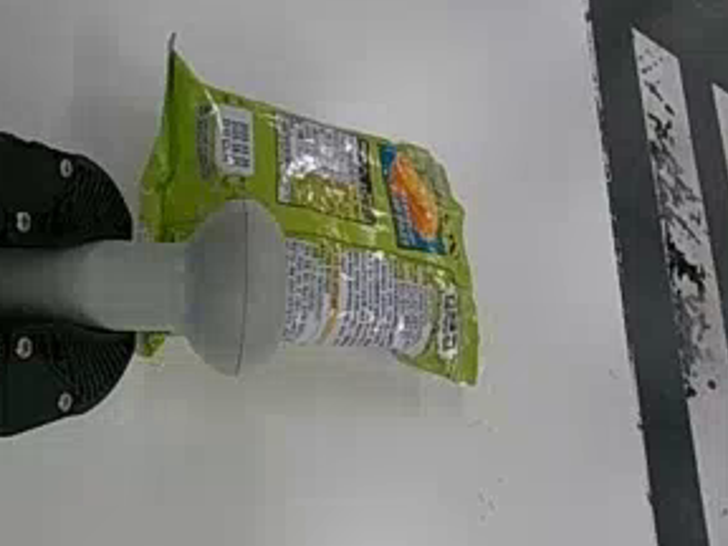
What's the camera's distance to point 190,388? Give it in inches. It's 11.4 inches away.
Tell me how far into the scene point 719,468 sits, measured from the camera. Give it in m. The camera is 2.191 meters from point 719,468.
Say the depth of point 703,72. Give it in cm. Maybe 302.0 centimeters.
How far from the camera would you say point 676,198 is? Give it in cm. I'd say 248.9 centimeters.
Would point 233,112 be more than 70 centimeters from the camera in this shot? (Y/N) N.
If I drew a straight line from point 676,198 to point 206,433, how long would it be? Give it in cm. About 264.1 centimeters, straight-line.
